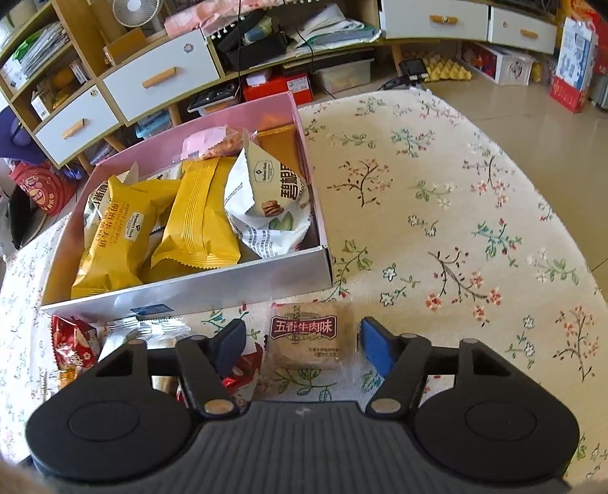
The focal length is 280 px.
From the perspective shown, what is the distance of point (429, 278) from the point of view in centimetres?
16.8

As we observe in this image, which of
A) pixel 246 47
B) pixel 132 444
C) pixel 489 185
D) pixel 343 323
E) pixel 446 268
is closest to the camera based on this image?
pixel 132 444

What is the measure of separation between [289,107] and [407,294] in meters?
0.214

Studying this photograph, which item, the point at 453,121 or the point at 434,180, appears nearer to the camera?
the point at 434,180

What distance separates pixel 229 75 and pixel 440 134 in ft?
2.575

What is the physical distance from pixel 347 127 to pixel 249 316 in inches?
8.25

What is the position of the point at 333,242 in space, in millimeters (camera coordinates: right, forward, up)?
(22, 197, 12)

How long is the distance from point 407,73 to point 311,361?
92.1 centimetres

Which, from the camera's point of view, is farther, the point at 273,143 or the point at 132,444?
the point at 273,143

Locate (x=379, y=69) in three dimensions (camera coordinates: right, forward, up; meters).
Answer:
(0.317, 0.934, 0.773)

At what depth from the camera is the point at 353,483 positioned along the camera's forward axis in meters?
0.036

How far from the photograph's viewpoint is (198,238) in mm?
179

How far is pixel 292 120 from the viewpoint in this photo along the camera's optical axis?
0.272m

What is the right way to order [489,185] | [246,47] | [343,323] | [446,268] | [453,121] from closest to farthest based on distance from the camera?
[343,323]
[446,268]
[489,185]
[453,121]
[246,47]

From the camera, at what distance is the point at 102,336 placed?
18.8 centimetres

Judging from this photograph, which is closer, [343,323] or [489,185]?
[343,323]

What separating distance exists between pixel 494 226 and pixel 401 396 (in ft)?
0.580

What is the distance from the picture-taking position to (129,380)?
58mm

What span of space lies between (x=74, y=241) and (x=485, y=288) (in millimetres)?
361

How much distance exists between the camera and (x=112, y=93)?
2.155 ft

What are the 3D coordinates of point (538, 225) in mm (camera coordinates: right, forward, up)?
(190, 166, 27)

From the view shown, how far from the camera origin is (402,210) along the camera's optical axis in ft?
0.654

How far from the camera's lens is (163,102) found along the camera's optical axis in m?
0.756
